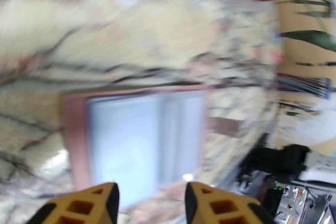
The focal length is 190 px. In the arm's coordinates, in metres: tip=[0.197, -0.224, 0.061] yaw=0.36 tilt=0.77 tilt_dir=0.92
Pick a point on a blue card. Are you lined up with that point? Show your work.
Blue card: at (123, 144)
Where the gripper would land if lowered straight down: (99, 155)
Error right in the image ~ 0.021 m
Error up in the image ~ 0.005 m
Image right, in the arm's axes = (cos(yaw), sin(yaw)) = (cos(0.36), sin(0.36)) = (0.936, 0.352)
Image up, in the arm's axes = (-sin(yaw), cos(yaw)) = (-0.352, 0.936)
Move = error right * image right + error up * image up = 0.021 * (0.936, 0.352) + 0.005 * (-0.352, 0.936) = (0.018, 0.012) m
New position = tip + move = (0.197, -0.224) + (0.018, 0.012) = (0.215, -0.212) m
Length of the move = sqrt(0.018**2 + 0.012**2) = 0.022 m
Lined up (within 0.02 m)? 0.022 >= 0.02, so no
